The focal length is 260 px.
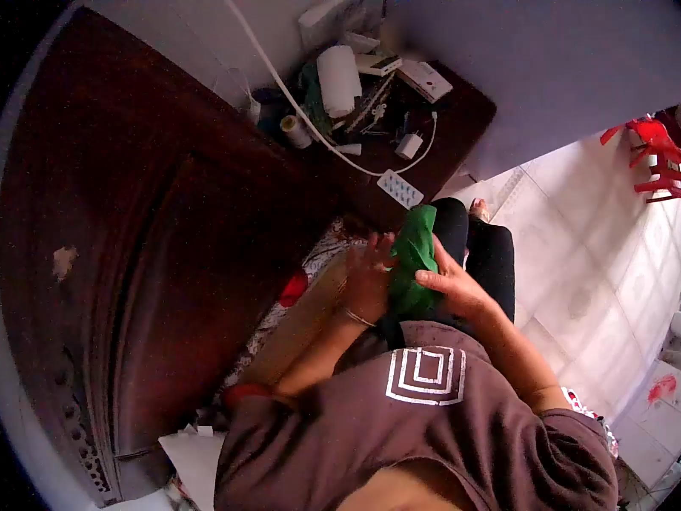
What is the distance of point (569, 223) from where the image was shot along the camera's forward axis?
3.232 ft

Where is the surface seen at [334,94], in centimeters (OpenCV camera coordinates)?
(-1.9, -29.1, 41.1)

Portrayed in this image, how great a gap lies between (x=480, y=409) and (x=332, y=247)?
0.45 m

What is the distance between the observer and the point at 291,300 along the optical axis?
24.00 inches

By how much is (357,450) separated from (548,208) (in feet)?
4.53

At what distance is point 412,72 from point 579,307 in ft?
4.94

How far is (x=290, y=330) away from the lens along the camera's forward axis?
0.62m

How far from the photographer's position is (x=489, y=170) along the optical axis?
40.11 inches

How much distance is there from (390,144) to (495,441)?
56.7 cm

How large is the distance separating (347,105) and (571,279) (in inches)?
56.68

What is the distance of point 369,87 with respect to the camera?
430mm

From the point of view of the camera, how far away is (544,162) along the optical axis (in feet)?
3.15

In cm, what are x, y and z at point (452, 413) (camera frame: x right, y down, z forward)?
(10.8, 15.8, 20.9)

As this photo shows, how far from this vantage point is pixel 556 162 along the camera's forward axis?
94.4cm

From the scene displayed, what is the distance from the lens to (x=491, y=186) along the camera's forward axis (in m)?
1.02

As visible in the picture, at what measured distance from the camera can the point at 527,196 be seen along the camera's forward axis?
1.01 meters

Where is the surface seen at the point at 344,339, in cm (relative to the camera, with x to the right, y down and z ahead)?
(0.5, 12.1, 36.6)
